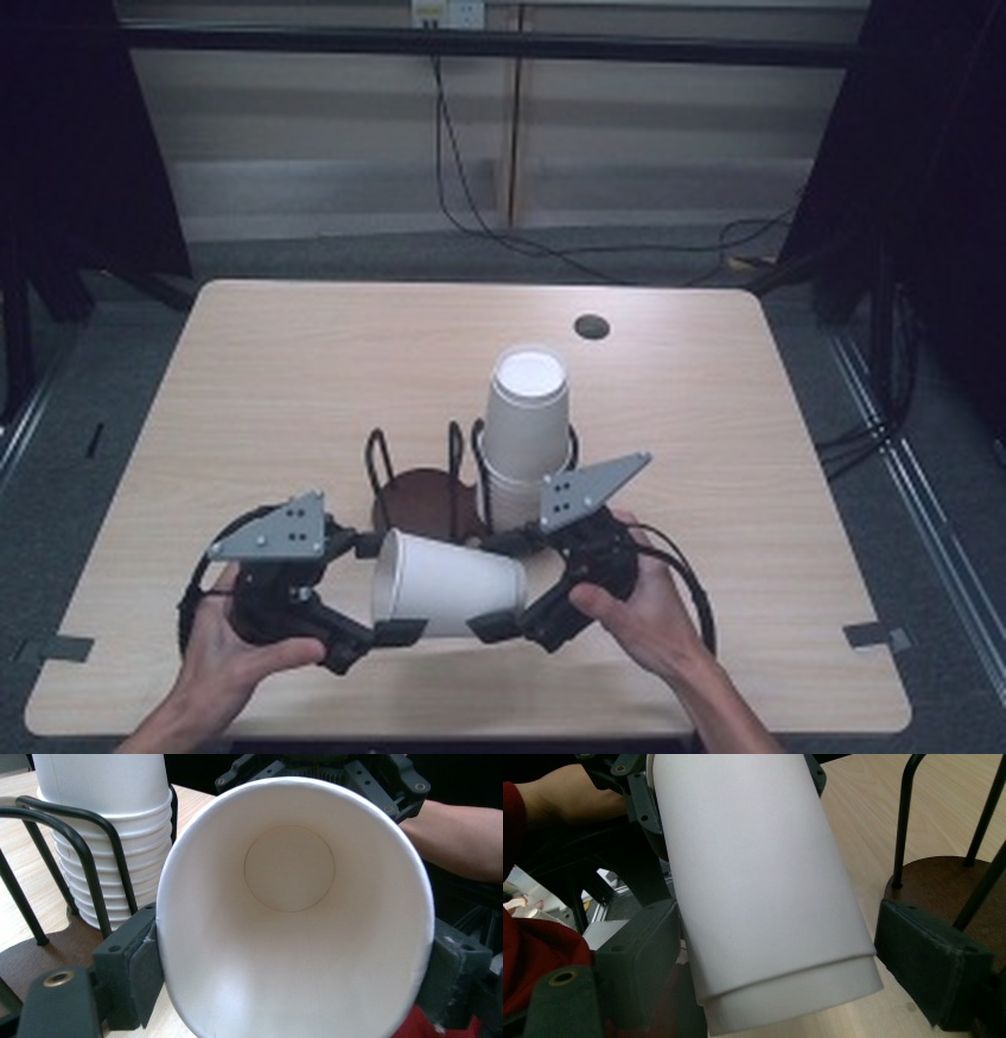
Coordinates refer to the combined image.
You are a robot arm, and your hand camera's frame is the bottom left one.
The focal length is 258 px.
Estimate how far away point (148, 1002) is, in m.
0.07
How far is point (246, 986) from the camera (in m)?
0.10
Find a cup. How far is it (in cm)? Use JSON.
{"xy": [290, 919], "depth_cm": 16.4}
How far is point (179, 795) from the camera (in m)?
0.51
